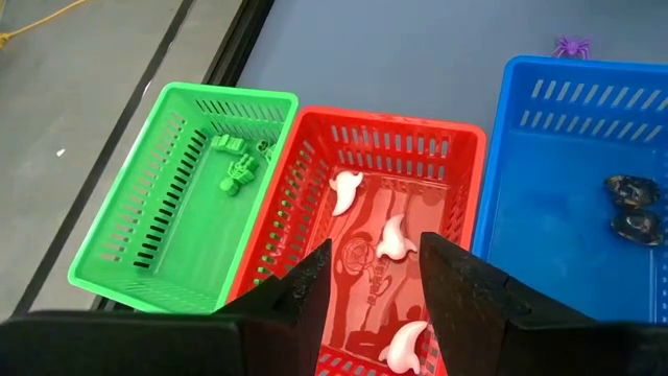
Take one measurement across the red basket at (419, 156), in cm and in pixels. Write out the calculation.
Actual size ≈ 14.6 cm
Opposite edges: (322, 341), (406, 117)
Size in pixels = √((406 − 322)² + (341 − 117)²) = 239 px
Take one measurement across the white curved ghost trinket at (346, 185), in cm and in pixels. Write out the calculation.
Actual size ≈ 2.8 cm
Opposite edges: (346, 171), (346, 210)
Size in pixels = 210 − 171 = 39 px
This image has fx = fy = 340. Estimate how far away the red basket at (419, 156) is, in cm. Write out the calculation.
Depth = focal length × actual size / size in pixels = 340 × 14.6 / 239 = 20.8 cm
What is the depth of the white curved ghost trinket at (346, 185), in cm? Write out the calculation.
Depth = focal length × actual size / size in pixels = 340 × 2.8 / 39 = 24.4 cm
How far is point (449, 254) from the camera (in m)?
0.087
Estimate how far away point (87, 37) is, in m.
1.423
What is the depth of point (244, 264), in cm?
18.4
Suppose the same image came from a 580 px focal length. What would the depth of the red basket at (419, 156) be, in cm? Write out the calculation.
Depth = focal length × actual size / size in pixels = 580 × 14.6 / 239 = 35.4 cm
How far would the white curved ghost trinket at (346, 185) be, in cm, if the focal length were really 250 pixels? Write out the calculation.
Depth = focal length × actual size / size in pixels = 250 × 2.8 / 39 = 17.9 cm
